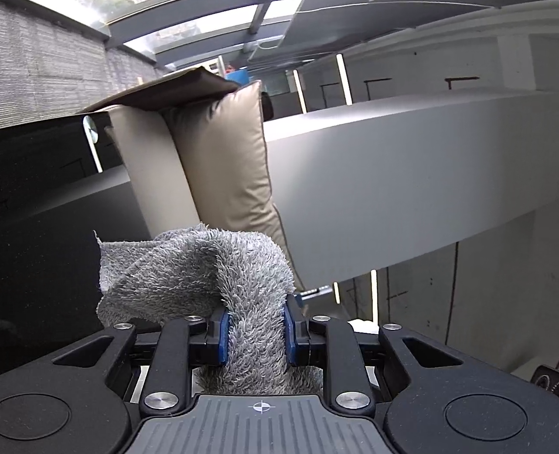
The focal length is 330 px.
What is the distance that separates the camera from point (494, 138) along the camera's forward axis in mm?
1792

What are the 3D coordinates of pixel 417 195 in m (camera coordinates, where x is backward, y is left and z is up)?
(-1.842, -0.844, 0.191)

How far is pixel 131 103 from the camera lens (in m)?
0.701

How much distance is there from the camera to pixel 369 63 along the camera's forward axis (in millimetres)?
5415

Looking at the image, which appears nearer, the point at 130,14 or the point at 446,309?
the point at 130,14

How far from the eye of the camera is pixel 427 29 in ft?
9.742

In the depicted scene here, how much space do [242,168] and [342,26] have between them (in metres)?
2.488

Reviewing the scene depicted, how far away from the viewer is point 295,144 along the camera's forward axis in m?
1.621

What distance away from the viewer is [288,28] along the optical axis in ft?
8.111

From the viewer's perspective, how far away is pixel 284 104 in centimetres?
693.8

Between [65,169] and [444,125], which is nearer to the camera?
[65,169]

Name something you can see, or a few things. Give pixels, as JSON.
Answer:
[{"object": "fluffy grey cloth", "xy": [205, 267]}]

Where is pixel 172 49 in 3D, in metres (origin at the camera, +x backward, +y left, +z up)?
(-2.810, 1.063, 1.814)

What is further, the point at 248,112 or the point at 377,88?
the point at 377,88

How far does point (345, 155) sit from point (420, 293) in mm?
5163

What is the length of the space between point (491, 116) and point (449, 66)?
2.449 meters

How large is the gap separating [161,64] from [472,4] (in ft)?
10.059

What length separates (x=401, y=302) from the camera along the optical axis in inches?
264.14
